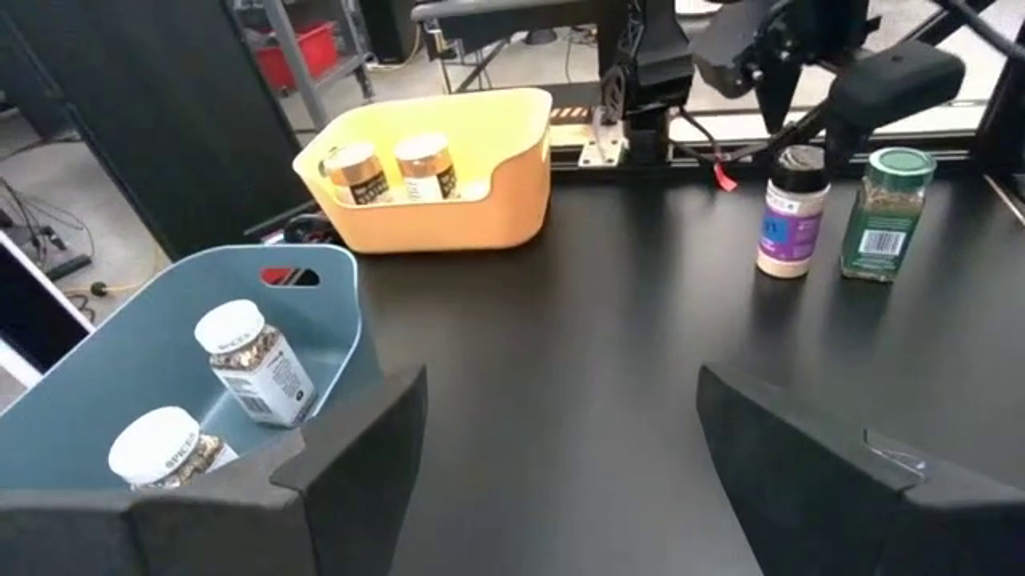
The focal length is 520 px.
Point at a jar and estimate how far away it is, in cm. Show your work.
Position in the image: (253, 362)
Edges: (228, 387), (286, 341)
Span in pixels = √((286 - 228)² + (387 - 341)²) = 74 px
Real span ≈ 5.4 cm
Depth = focal length × real span / span in pixels = 520 × 5.4 / 74 = 37.9 cm
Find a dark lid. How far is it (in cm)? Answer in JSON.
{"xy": [798, 167], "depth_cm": 41.6}
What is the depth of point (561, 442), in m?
0.39
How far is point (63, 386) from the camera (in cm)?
35.6
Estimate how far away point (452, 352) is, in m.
0.47
